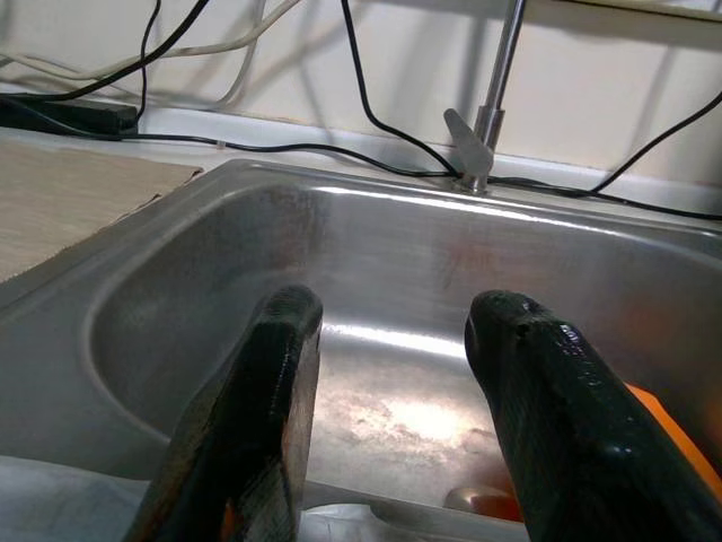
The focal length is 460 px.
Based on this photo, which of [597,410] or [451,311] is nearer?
[597,410]

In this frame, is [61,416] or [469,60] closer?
[61,416]

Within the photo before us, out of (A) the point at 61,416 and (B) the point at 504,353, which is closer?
(B) the point at 504,353

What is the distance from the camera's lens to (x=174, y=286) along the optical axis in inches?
11.70

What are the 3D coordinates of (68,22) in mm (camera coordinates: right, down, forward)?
(-327, -277, 491)

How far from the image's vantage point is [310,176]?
45.3cm

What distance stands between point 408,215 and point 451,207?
44 millimetres

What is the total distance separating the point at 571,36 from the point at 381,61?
0.671 ft

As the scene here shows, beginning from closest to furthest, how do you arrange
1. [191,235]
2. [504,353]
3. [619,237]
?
[504,353]
[191,235]
[619,237]

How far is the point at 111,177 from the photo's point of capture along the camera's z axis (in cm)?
37.5

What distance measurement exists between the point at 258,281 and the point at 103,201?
0.503 feet

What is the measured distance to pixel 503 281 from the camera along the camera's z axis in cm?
47.7

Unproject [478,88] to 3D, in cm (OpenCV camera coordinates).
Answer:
(13.4, -20.7, 50.5)

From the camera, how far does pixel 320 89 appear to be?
0.52 m

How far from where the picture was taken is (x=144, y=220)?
300mm

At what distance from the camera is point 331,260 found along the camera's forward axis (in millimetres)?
466

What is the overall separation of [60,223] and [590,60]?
525 millimetres

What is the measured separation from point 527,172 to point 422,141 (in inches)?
5.16

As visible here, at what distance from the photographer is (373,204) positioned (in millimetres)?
451

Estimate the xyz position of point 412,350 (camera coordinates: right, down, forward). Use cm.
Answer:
(5.5, 8.8, 48.5)

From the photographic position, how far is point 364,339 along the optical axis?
1.597ft

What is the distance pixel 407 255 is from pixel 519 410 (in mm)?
396

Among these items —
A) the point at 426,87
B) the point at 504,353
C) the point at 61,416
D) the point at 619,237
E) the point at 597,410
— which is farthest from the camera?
the point at 426,87
